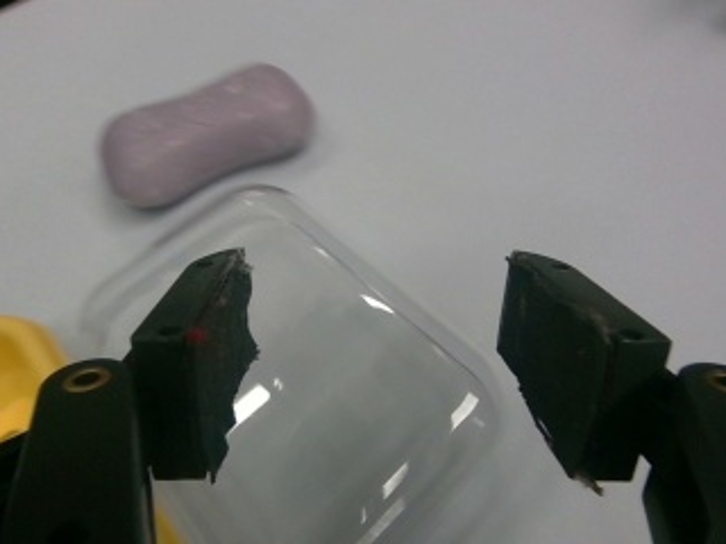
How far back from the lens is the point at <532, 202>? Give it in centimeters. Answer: ~21.4 cm
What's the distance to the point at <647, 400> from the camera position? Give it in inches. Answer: ~2.9 in
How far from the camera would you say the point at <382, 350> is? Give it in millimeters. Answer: ~175 mm
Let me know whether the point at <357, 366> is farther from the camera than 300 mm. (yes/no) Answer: no
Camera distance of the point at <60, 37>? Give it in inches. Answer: ~11.6 in
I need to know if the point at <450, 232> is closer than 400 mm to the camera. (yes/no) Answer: yes
